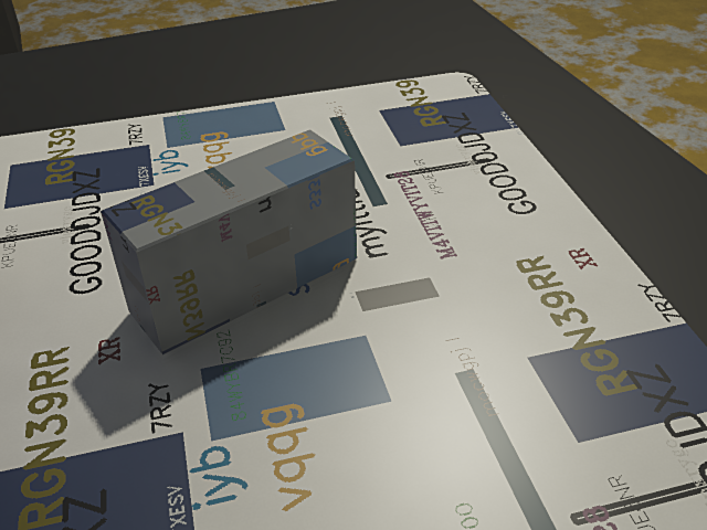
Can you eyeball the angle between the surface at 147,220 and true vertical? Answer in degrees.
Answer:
90°.
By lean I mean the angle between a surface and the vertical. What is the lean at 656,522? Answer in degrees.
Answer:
90°.
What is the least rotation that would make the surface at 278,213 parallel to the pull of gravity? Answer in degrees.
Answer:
0°.
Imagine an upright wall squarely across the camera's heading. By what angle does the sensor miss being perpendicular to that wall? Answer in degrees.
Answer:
50°.
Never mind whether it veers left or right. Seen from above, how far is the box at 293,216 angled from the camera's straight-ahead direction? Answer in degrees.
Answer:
54°.
